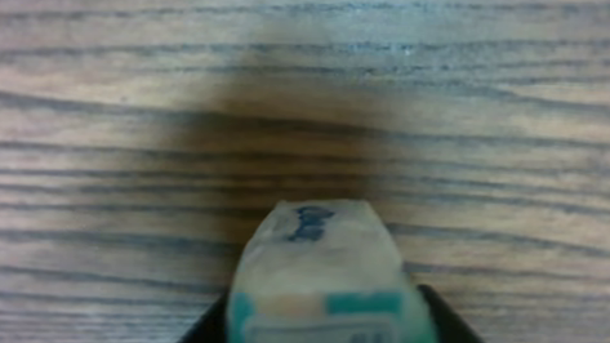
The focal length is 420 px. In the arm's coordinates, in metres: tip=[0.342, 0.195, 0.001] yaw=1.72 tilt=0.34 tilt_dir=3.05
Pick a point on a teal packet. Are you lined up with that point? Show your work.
Teal packet: pixel (329, 320)
Spot straight below the gripper: (340, 289)
Error right in the picture: about -0.004 m
Error up in the picture: about 0.013 m, after correcting for the viewing angle (in raw pixels, the point is below the landing spot)
Picture right, in the arm's axes = (cos(yaw), sin(yaw)) = (cos(1.72), sin(1.72)) = (-0.149, 0.989)
Picture up, in the arm's axes = (-sin(yaw), cos(yaw)) = (-0.989, -0.149)
Move = error right * picture right + error up * picture up = -0.004 * (-0.149, 0.989) + 0.013 * (-0.989, -0.149) = (-0.012, -0.006) m
New position = tip + move = (0.342, 0.195) + (-0.012, -0.006) = (0.330, 0.189) m
Distance to move = sqrt((-0.012)^2 + (-0.006)^2) = 0.013 m
Lined up (within 0.02 m)? 0.013 < 0.02, so yes
